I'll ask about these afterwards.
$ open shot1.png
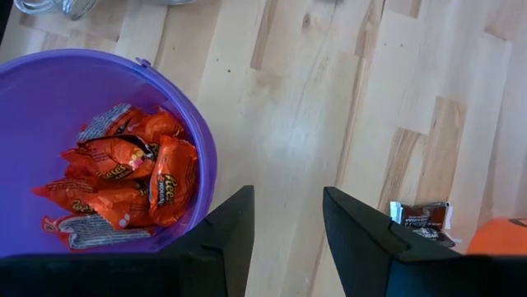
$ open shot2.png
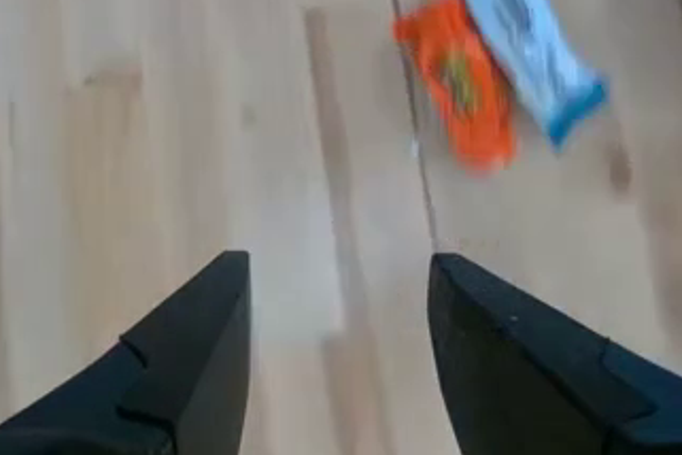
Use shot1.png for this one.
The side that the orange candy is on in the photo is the left.
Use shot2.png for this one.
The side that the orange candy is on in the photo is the right.
